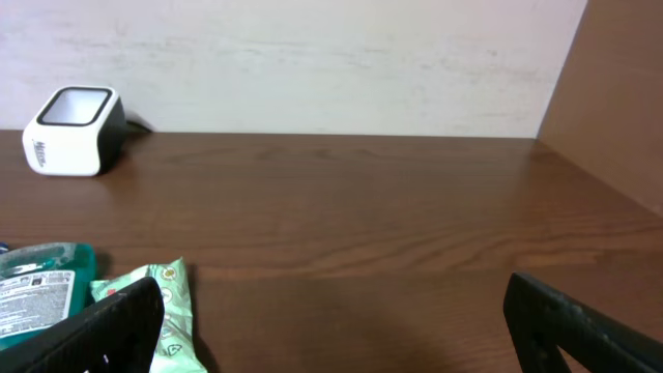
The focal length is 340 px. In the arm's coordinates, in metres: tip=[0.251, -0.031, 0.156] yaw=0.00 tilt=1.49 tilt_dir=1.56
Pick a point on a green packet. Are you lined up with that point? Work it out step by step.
Green packet: at (178, 321)
Going straight down, the gripper lands: below the picture
Gap right in the picture ≈ -0.104 m
Gap up in the picture ≈ 0.100 m
Picture right, in the arm's axes = (cos(yaw), sin(yaw)) = (cos(0.00), sin(0.00)) = (1.000, 0.000)
Picture up, in the arm's axes = (-sin(yaw), cos(yaw)) = (0.000, 1.000)
Move = gap right × picture right + gap up × picture up = -0.104 × (1.000, 0.000) + 0.100 × (0.000, 1.000) = (-0.104, 0.100) m
New position = tip + move = (0.251, -0.031) + (-0.104, 0.100) = (0.147, 0.069) m
Distance to move = √((-0.104)² + 0.100²) = 0.144 m
Lined up (within 0.02 m)? 0.144 ≥ 0.02, so no
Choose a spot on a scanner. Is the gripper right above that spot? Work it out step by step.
Scanner: at (75, 132)
Going straight down, the gripper lands: below the picture
Gap right in the picture ≈ -0.305 m
Gap up in the picture ≈ 0.316 m
Picture right, in the arm's axes = (cos(yaw), sin(yaw)) = (cos(0.00), sin(0.00)) = (1.000, 0.000)
Picture up, in the arm's axes = (-sin(yaw), cos(yaw)) = (0.000, 1.000)
Move = gap right × picture right + gap up × picture up = -0.305 × (1.000, 0.000) + 0.316 × (0.000, 1.000) = (-0.305, 0.316) m
New position = tip + move = (0.251, -0.031) + (-0.305, 0.316) = (-0.054, 0.285) m
Distance to move = √((-0.305)² + 0.316²) = 0.439 m
Lined up (within 0.02 m)? 0.439 ≥ 0.02, so no
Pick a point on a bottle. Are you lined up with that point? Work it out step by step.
Bottle: at (41, 290)
Going straight down, the gripper lands: below the picture
Gap right in the picture ≈ -0.200 m
Gap up in the picture ≈ 0.105 m
Picture right, in the arm's axes = (cos(yaw), sin(yaw)) = (cos(0.00), sin(0.00)) = (1.000, 0.000)
Picture up, in the arm's axes = (-sin(yaw), cos(yaw)) = (0.000, 1.000)
Move = gap right × picture right + gap up × picture up = -0.200 × (1.000, 0.000) + 0.105 × (0.000, 1.000) = (-0.200, 0.105) m
New position = tip + move = (0.251, -0.031) + (-0.200, 0.105) = (0.051, 0.074) m
Distance to move = √((-0.200)² + 0.105²) = 0.226 m
Lined up (within 0.02 m)? 0.226 ≥ 0.02, so no
